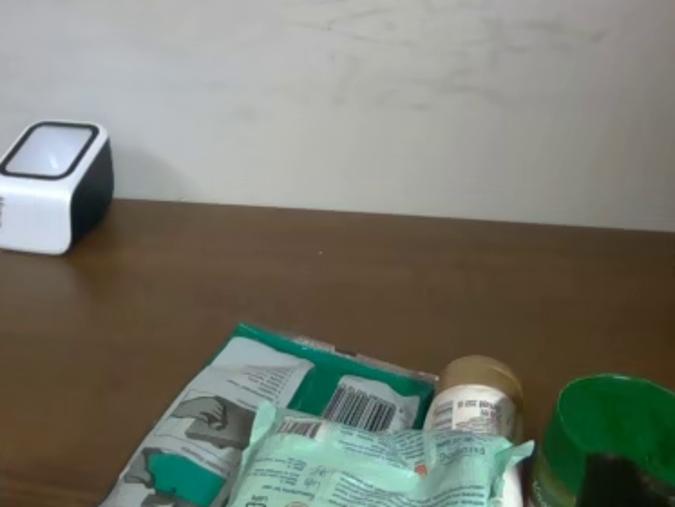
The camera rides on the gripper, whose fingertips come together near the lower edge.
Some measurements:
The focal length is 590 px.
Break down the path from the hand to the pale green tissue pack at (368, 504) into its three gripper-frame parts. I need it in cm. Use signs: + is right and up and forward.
(3.7, -10.8, 9.8)

